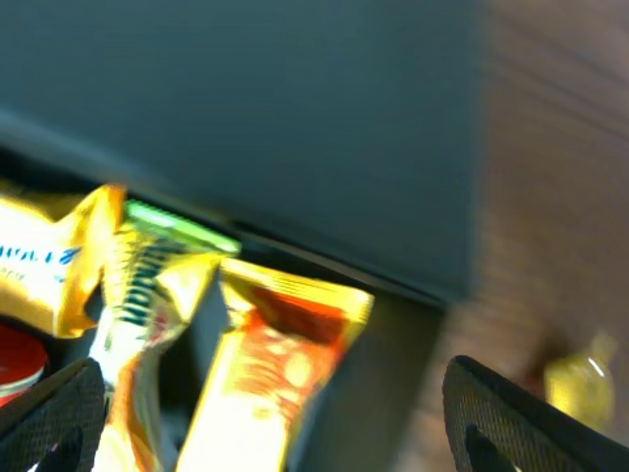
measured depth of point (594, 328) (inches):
9.9
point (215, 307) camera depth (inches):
7.2
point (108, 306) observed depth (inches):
6.0
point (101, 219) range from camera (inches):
5.9
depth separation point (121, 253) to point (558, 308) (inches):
3.6
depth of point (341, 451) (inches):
8.4
